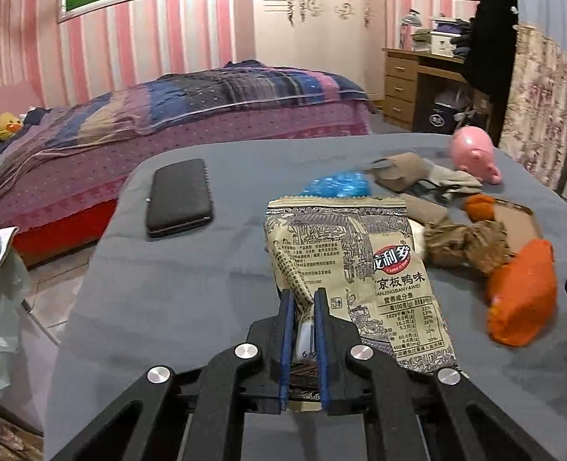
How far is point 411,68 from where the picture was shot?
1949 mm

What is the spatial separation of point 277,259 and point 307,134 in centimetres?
118.7

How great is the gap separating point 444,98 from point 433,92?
4.65 inches

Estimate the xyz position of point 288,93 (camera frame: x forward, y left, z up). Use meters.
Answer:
(1.117, -0.016, 0.590)

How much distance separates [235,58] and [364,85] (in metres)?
1.458

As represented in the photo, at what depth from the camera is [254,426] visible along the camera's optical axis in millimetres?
137

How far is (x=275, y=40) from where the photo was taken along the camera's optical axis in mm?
2163

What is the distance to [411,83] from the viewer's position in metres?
2.023

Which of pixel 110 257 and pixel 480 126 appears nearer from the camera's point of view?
pixel 110 257

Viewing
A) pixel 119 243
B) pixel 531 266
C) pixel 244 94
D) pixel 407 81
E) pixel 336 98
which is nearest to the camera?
pixel 531 266

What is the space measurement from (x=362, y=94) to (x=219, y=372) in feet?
4.638

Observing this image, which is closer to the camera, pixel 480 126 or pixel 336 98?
pixel 336 98

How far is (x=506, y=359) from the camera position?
0.144 meters

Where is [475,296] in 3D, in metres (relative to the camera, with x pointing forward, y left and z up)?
(0.197, -0.165, -0.058)

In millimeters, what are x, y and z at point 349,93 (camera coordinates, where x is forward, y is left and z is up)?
(1206, -304, 651)

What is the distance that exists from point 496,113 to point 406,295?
80.61 inches

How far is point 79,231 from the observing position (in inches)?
38.77

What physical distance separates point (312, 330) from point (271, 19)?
273.6cm

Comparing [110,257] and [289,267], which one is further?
[110,257]

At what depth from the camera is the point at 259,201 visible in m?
0.330

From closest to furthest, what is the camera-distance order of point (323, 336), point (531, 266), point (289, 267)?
point (323, 336) → point (289, 267) → point (531, 266)

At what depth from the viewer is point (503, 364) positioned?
142mm

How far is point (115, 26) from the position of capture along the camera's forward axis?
1.856 metres
